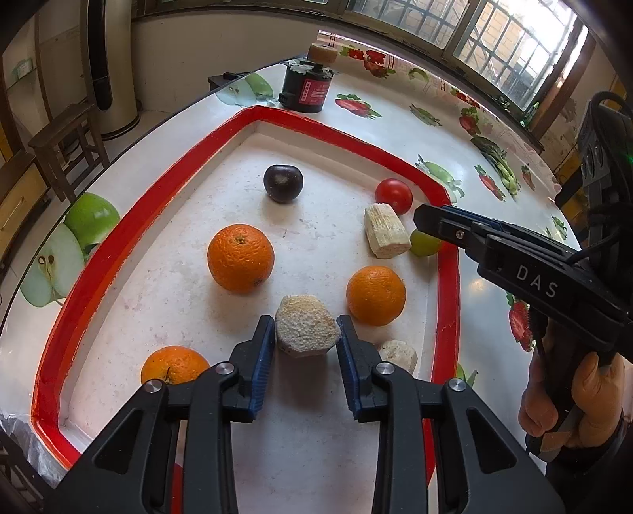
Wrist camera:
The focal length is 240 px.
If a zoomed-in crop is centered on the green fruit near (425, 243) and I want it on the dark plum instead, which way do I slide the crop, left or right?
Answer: left
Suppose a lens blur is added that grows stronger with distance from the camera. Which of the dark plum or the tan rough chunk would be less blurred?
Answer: the tan rough chunk
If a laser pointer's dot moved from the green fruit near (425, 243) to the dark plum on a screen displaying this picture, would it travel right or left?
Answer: left
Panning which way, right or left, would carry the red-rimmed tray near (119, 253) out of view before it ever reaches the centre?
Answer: right
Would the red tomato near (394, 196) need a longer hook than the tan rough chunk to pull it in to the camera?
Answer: yes
